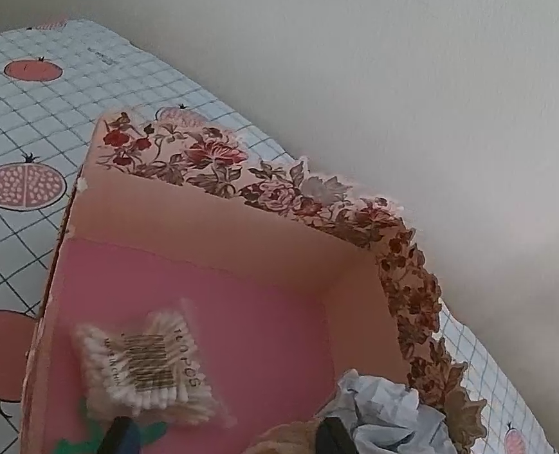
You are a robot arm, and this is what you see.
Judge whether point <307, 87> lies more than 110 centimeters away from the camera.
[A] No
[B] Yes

A

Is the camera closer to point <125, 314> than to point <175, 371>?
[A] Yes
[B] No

B

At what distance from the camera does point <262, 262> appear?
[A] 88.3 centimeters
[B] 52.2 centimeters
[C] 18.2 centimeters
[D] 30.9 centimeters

D

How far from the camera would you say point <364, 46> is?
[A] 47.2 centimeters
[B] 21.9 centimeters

A

